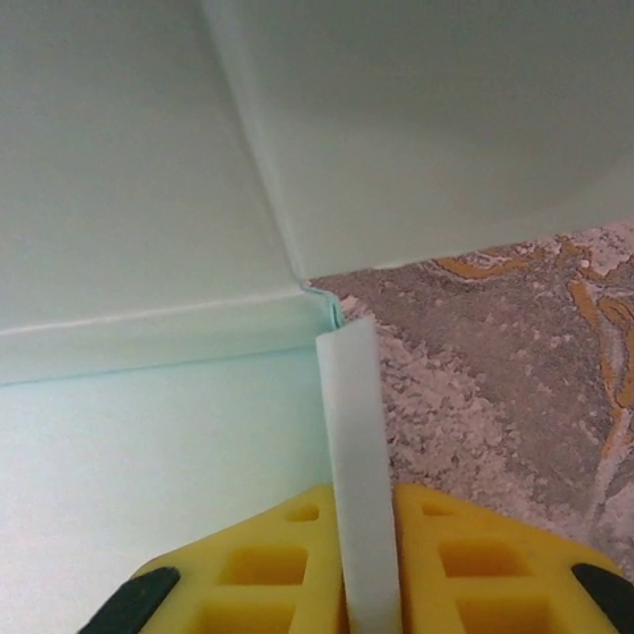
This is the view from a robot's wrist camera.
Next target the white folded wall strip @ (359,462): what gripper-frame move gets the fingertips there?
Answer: 3 mm to the left, 29 mm up, 20 mm back
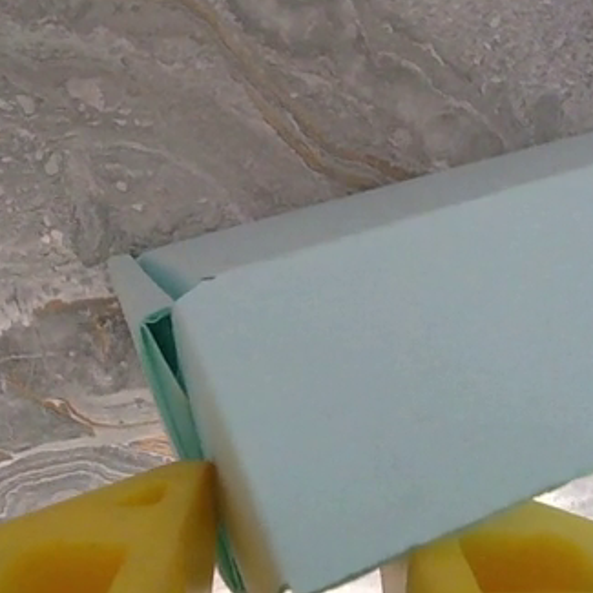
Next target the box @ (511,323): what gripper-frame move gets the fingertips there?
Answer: 29 mm to the right, 20 mm up, 12 mm forward
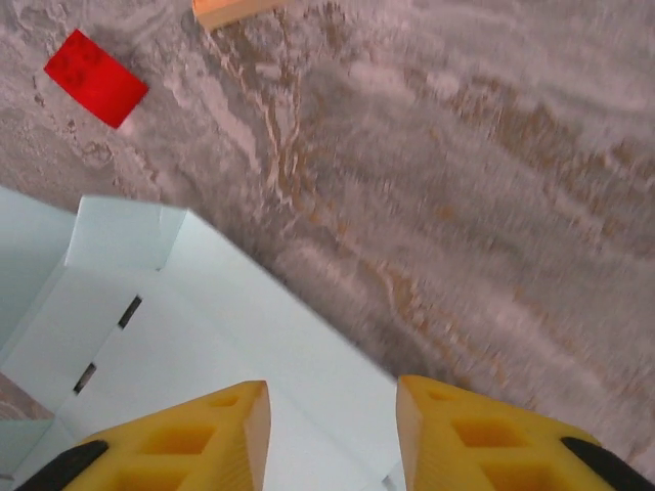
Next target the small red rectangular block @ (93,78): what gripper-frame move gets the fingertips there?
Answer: 133 mm to the left, 62 mm up, 174 mm forward
